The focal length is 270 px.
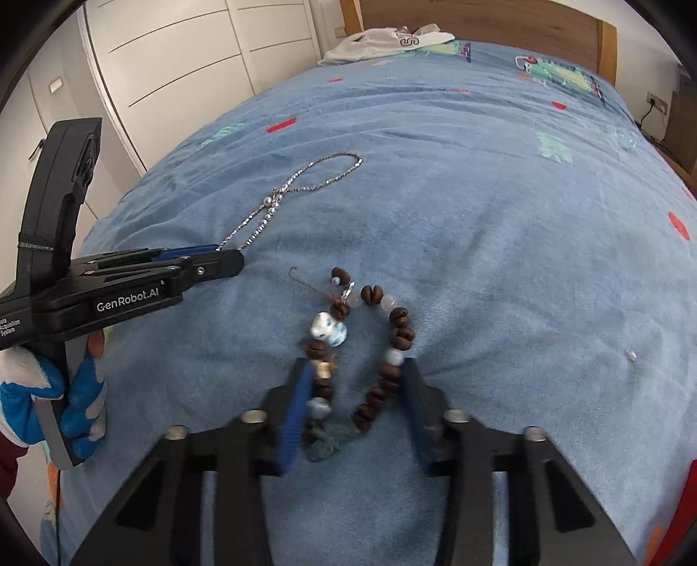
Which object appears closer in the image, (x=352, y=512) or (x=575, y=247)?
(x=352, y=512)

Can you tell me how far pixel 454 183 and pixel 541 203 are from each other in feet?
0.219

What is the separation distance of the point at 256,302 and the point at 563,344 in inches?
6.25

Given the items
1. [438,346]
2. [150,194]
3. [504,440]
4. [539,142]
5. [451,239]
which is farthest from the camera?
[150,194]

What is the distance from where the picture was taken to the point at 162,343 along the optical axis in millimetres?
141

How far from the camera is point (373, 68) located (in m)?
0.596

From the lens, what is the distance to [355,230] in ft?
0.513

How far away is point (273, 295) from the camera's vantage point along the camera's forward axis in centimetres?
14.2

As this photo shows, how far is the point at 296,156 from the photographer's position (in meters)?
0.230

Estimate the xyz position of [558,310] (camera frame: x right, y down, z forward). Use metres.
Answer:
(0.101, 0.007, 0.105)

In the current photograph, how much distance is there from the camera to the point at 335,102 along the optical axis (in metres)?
0.334

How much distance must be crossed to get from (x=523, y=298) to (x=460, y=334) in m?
0.040

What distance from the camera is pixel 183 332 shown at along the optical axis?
142 mm

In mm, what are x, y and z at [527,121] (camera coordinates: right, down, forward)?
(236, -241, 252)

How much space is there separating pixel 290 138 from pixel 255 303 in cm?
22.2

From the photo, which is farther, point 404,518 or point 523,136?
point 523,136

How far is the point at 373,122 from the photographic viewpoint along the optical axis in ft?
0.838
